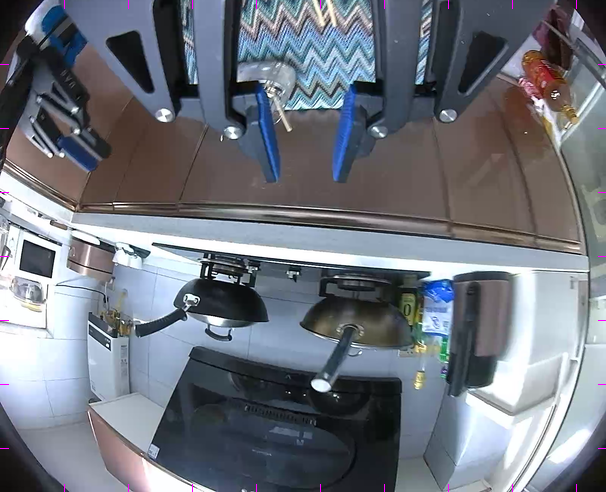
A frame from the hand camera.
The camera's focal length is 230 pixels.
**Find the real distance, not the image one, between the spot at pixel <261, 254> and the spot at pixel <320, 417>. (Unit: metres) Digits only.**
0.64

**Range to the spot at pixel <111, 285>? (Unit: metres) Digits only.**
1.08

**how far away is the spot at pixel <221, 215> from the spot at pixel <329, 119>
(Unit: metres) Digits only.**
0.32

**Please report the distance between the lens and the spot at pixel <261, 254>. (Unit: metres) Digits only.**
0.47

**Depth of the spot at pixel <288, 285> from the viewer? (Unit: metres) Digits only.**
0.96

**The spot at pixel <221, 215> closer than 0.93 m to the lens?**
Yes.

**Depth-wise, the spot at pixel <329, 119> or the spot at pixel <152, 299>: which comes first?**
spot at pixel <329, 119>

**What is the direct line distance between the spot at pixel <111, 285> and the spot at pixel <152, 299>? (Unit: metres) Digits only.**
0.42

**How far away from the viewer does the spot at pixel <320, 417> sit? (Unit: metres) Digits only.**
0.64

